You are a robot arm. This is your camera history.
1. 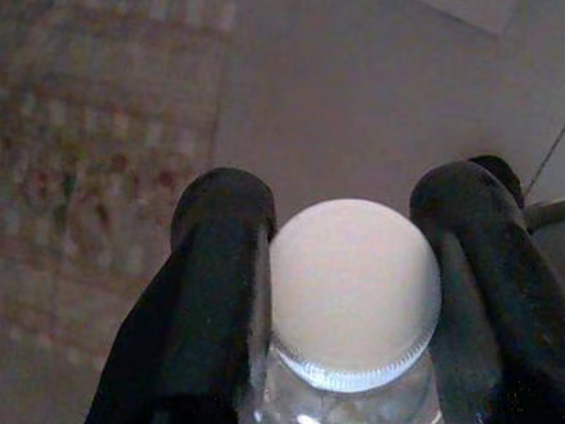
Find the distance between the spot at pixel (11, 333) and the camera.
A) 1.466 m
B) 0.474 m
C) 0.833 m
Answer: C)
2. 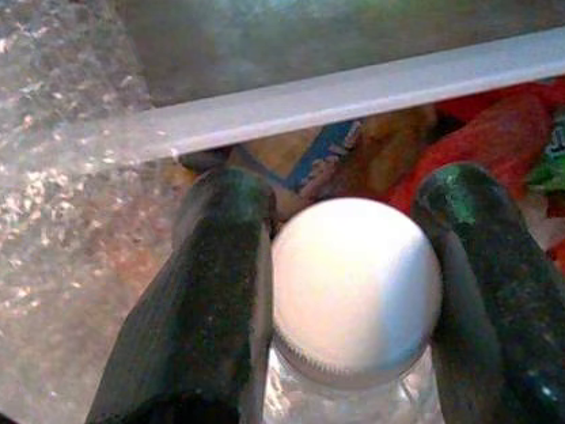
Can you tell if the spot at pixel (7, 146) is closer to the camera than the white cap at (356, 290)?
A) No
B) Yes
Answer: A)
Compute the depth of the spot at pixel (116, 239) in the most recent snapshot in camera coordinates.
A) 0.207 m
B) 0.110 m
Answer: A)
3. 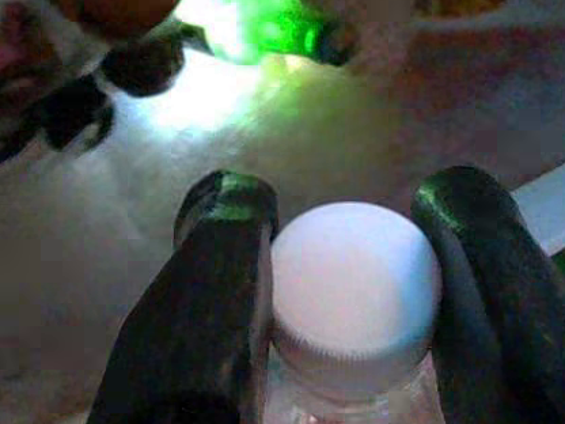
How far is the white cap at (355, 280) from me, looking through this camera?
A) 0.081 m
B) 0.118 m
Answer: A)
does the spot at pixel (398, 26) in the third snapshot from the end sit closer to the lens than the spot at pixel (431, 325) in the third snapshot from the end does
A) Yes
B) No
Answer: B)
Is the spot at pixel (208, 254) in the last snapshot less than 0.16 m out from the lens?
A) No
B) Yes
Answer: B)
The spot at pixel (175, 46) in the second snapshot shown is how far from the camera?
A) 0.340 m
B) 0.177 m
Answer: A)
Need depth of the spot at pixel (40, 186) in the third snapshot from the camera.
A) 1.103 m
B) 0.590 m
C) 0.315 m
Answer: C)
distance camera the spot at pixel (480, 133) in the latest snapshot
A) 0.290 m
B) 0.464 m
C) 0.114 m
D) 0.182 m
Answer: A)
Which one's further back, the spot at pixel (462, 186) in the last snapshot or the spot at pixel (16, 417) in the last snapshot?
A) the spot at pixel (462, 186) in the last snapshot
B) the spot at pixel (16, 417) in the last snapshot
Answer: B)
